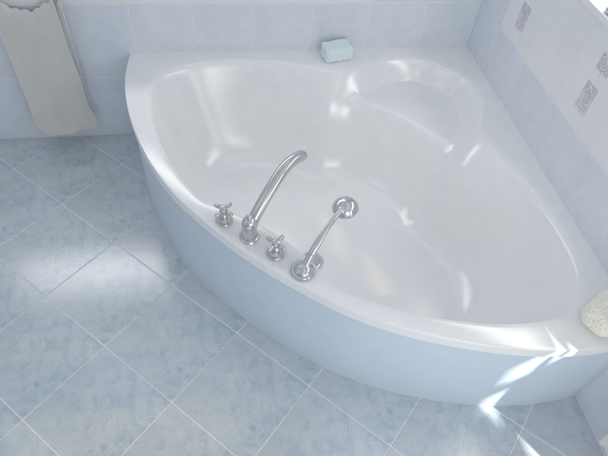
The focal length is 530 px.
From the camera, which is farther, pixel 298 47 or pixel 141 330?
pixel 298 47

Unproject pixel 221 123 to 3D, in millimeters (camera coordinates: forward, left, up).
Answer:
(2413, 377, 477)

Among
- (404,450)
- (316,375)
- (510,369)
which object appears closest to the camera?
(510,369)

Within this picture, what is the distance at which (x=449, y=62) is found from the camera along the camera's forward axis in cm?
241

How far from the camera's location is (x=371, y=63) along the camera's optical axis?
2368mm

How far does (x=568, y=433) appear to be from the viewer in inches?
71.1

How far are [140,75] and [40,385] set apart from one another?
1.25 metres

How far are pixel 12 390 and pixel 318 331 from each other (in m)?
1.04

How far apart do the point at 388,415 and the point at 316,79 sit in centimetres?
141

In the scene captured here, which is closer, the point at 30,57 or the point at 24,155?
the point at 30,57

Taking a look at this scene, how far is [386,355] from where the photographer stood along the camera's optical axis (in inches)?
65.7

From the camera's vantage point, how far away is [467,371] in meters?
1.65

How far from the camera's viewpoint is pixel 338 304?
1.55 metres

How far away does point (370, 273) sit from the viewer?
7.04 ft

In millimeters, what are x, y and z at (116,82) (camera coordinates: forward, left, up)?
(2370, 846, 656)

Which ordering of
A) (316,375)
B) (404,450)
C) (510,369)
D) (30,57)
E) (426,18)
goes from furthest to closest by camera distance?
1. (426,18)
2. (30,57)
3. (316,375)
4. (404,450)
5. (510,369)

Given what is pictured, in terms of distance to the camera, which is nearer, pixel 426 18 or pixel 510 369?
pixel 510 369

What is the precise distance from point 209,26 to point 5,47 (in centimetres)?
81

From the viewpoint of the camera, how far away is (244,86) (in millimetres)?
2353

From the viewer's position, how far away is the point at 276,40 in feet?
7.64

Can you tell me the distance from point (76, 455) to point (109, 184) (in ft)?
3.87

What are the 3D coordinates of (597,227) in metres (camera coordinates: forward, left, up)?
(1.72, -0.96, 0.00)

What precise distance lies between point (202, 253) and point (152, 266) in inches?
12.6
